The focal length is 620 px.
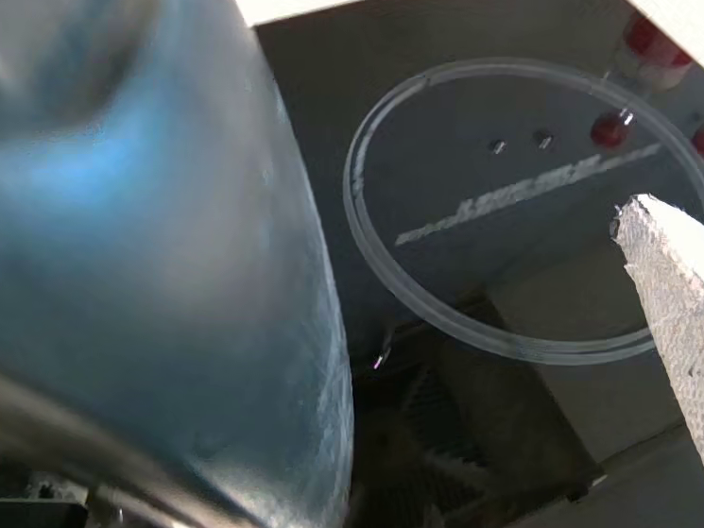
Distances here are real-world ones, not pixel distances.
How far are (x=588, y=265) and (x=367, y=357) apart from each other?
0.116 meters

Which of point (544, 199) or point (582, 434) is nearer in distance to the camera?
point (582, 434)

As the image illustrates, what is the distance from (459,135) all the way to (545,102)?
0.197ft

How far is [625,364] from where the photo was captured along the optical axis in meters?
0.266

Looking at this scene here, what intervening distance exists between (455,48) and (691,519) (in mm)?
269

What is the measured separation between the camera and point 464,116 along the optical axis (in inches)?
13.31

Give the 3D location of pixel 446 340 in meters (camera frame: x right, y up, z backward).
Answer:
(0.040, -0.032, -0.264)

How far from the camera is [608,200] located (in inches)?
12.36

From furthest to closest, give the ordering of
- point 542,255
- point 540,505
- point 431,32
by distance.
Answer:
point 431,32 > point 542,255 > point 540,505

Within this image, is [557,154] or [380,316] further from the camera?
[557,154]

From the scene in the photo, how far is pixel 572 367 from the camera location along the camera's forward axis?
263 mm

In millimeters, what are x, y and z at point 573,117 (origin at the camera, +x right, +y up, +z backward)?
(123, 82, -344)

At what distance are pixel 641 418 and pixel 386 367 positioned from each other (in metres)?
0.105

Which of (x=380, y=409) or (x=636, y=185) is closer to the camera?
(x=380, y=409)

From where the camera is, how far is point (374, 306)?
10.65 inches

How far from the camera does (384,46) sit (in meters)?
0.364

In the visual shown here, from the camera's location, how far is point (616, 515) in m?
0.233

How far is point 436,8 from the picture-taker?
1.276ft

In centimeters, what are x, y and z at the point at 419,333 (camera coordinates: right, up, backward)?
(2.8, -3.0, -26.5)

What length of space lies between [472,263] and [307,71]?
0.147 meters

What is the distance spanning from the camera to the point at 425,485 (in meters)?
0.232

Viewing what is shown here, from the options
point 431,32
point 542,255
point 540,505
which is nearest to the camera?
point 540,505

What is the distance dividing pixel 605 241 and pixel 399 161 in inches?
4.26
